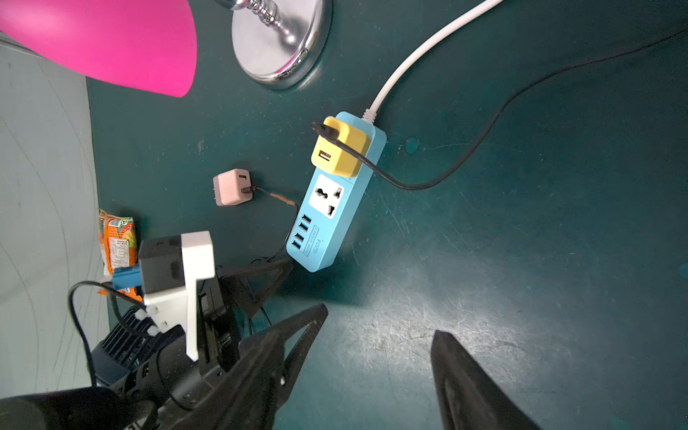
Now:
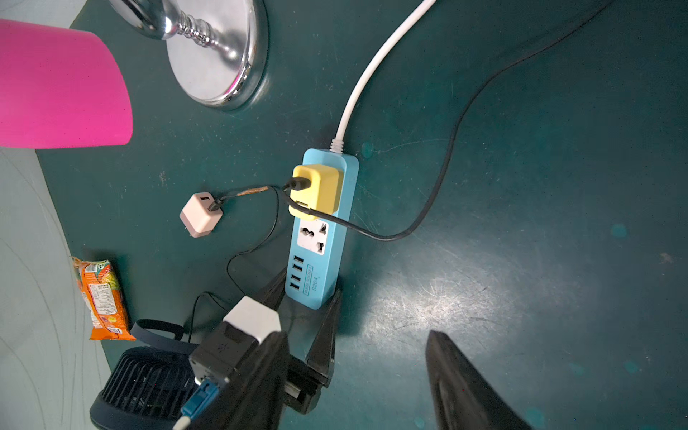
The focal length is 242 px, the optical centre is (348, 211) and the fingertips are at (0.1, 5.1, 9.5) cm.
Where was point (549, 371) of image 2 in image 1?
[583, 418]
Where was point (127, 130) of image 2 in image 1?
[187, 81]
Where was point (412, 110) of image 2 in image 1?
[467, 111]
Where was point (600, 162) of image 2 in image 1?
[675, 193]
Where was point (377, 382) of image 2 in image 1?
[381, 393]
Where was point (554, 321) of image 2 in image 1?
[597, 362]
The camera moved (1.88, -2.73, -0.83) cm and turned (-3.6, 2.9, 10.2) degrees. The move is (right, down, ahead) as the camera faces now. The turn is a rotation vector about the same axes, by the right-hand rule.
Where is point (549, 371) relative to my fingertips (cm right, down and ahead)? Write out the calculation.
In image 1: (583, 418)
Lens distortion: small
Without the rotation = (583, 418) rotated by (3.6, -2.9, -10.2) degrees = (579, 345)
Disparity in x = 579 - 549 = 30 px
Pixels from centre = 579 - 348 = 231 px
Depth = (focal length * move right - pixels from centre * move ahead) / disparity = (242 * 1.88 - 231 * (-0.83)) / 30 = (454.96 - (-191.73)) / 30 = 646.69 / 30 = 21.6 cm
Right of the camera ≈ 18.0 cm
Down from the camera ≈ 13.4 cm
Offset = (right, down, depth) - fingertips = (18.0, 13.4, 21.6) - (0.1, 5.1, 9.5) = (17.9, 8.3, 12.1) cm
Between the fingers? no
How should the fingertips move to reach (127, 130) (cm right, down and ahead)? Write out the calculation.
In image 1: (187, 81)
Lens distortion: small, but non-square pixels can throw off triangulation
Depth by eye ≈ 20.3 cm
Right of the camera ≈ -18.7 cm
Down from the camera ≈ -6.3 cm
Offset = (right, down, depth) - fingertips = (-18.7, -6.3, 20.3) - (0.1, 5.1, 9.5) = (-18.8, -11.4, 10.8) cm
Between the fingers? no
